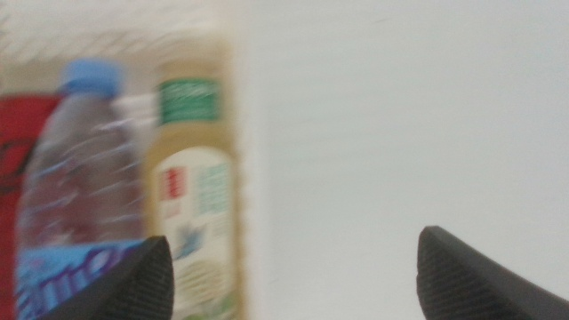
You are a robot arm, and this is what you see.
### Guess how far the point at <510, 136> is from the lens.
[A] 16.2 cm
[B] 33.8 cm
B

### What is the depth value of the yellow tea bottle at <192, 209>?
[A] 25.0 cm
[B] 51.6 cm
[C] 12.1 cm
A

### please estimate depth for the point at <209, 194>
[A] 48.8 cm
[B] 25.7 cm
B

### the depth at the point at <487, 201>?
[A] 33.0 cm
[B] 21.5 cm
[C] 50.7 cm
A

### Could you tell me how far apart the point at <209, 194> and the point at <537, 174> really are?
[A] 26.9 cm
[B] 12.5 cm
A

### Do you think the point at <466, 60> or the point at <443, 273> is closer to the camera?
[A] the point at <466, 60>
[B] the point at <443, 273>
B

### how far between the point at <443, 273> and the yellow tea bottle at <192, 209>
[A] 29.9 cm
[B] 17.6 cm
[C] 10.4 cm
B

